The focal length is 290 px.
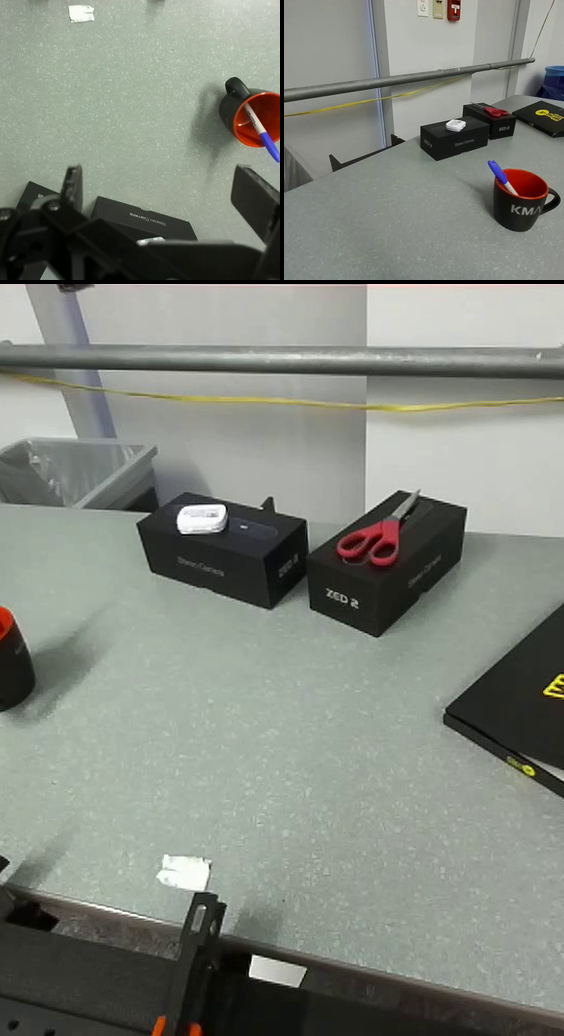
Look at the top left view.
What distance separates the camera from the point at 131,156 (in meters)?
0.568

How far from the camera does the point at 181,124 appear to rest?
0.555 m

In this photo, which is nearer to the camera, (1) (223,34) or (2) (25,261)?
(2) (25,261)

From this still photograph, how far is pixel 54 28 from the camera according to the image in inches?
18.38

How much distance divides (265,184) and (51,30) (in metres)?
0.437

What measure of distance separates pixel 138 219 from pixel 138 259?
1.648 feet

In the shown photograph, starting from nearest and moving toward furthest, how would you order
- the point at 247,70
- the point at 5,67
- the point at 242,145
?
the point at 5,67 < the point at 247,70 < the point at 242,145

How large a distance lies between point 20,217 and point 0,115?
0.460 m

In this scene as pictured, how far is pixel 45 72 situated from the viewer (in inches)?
19.27

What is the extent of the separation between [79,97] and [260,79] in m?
0.323

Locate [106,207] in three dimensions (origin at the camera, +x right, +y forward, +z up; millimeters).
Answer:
(-68, 560, -134)

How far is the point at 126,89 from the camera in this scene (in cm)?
51.9

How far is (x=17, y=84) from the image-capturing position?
1.610 ft

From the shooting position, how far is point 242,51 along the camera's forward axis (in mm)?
519

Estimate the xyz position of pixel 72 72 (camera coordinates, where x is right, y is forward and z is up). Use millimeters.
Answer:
(-120, 496, 121)

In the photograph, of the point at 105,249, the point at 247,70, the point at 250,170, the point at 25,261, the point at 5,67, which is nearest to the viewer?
the point at 105,249

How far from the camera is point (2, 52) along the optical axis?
1.537 feet

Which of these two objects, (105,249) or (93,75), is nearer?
(105,249)

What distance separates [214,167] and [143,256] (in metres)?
0.535

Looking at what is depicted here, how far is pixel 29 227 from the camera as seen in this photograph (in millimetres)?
106

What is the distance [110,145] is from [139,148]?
56mm

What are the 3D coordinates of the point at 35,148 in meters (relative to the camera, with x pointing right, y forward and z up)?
(-0.204, 0.537, -0.016)

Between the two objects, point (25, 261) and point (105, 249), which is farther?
point (25, 261)
